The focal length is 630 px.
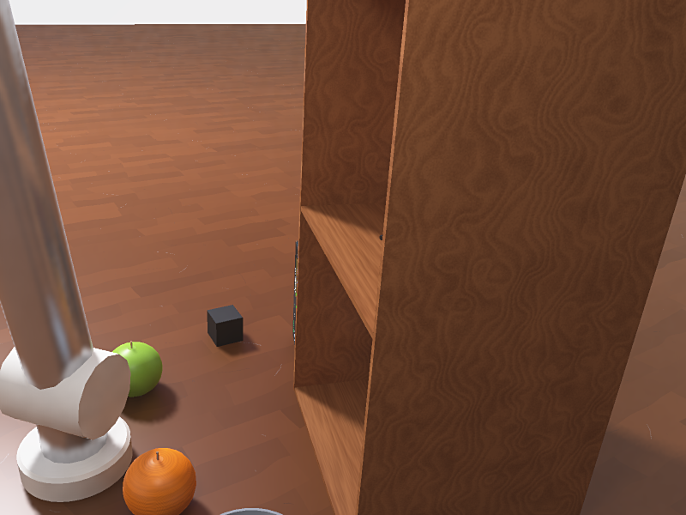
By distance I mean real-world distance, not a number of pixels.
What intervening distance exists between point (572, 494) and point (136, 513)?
0.465 m

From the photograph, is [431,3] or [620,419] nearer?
[431,3]

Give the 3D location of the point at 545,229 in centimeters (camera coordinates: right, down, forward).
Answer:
(16.6, -2.3, 51.5)

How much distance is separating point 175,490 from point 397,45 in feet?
1.785

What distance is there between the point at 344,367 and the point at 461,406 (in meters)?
0.344

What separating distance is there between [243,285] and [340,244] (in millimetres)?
527

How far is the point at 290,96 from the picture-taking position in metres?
2.729

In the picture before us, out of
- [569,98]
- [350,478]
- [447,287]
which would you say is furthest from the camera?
[350,478]

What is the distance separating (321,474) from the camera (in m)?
0.751

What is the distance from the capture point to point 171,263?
1.230 meters

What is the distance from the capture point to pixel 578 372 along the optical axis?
599mm

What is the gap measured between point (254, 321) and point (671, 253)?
0.981 m

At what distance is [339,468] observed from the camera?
29.90 inches

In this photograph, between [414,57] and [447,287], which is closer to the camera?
[414,57]

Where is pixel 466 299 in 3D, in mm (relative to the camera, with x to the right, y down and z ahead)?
(103, 36, 525)

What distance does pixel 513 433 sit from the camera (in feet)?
2.010

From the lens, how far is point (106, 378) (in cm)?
68.2

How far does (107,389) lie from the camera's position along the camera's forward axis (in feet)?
2.255

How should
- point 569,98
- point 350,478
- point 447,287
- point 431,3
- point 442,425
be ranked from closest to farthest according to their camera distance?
point 431,3, point 569,98, point 447,287, point 442,425, point 350,478

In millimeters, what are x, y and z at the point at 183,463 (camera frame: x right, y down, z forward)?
(-171, 221, 675)

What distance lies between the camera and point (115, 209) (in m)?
1.464

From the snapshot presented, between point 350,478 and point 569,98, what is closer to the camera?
point 569,98

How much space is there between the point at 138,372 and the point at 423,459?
42.0 cm
